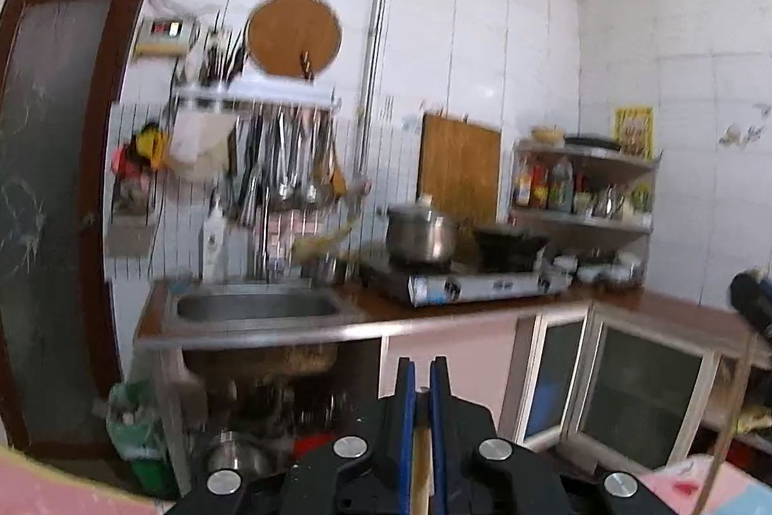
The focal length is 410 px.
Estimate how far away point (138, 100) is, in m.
1.020
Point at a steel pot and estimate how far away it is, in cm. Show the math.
Location: (422, 234)
Opposite edges: (386, 236), (456, 236)
Size in pixels = 456 - 386 = 70 px
Actual size ≈ 22.8 cm
Depth = focal length · actual size / size in pixels = 410 · 22.8 / 70 = 133.5 cm
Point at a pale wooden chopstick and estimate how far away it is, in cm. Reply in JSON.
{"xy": [420, 502], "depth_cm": 10.3}
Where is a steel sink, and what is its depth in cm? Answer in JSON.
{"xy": [255, 306], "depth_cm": 104.3}
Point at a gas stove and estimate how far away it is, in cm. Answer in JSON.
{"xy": [474, 283], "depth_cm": 125.2}
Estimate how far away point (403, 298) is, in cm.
116.9
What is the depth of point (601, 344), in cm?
147.4
